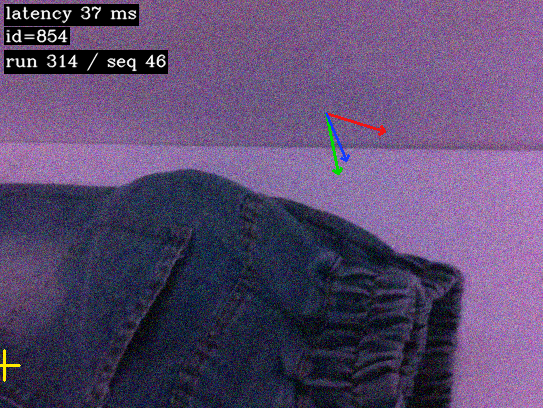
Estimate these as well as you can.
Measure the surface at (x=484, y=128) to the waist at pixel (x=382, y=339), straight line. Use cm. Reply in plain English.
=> About 16.7 cm, straight-line.
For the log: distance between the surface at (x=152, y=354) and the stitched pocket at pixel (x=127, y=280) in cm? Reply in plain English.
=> Straight line: 4.8 cm.
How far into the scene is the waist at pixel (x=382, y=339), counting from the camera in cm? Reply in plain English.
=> 24.4 cm.
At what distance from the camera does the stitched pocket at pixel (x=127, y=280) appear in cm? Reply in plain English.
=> Its depth is about 30.9 cm.
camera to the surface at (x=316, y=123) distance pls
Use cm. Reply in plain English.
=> It's 37.1 cm away.
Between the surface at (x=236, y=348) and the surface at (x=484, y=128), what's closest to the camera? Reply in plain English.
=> The surface at (x=236, y=348) is closest.
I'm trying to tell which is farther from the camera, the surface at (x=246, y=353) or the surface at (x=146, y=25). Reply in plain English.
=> The surface at (x=146, y=25) is farther.
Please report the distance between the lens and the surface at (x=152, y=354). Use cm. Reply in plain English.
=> About 28.5 cm.
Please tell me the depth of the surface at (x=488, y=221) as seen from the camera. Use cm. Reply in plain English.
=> Around 31.0 cm.
